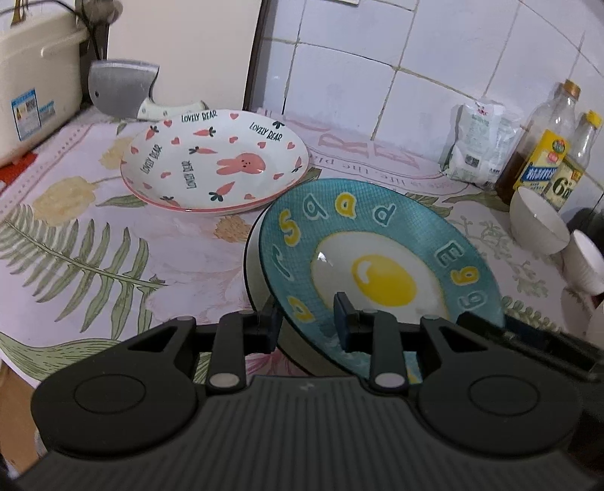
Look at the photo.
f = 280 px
> At which pixel can you see the teal plate, and how far away, in mm? Return JSON.
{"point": [378, 242], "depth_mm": 238}
> Any white bunny plate in view? Return JSON.
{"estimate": true}
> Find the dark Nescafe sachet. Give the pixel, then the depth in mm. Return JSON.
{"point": null, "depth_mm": null}
> So how far away from us is the cleaver in this picture in mm? Return JSON.
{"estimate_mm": 336}
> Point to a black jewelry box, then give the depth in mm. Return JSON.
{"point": null, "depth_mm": null}
